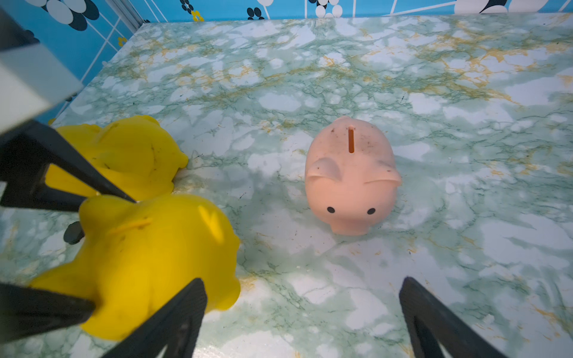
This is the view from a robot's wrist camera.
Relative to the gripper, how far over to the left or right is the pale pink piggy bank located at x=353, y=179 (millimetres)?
right: 47mm

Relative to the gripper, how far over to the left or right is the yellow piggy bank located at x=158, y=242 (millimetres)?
left: 93mm

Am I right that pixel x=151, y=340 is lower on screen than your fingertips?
yes

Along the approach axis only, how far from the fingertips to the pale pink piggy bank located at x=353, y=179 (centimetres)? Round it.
9cm

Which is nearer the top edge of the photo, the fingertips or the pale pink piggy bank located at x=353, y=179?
the pale pink piggy bank located at x=353, y=179

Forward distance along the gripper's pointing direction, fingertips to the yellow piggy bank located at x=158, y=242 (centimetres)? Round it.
4cm

